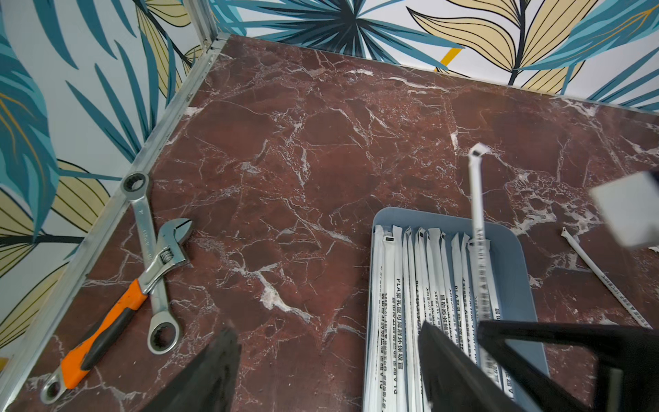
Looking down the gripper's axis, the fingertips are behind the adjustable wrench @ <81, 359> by 0.08 m.
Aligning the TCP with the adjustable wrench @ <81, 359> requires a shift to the left.
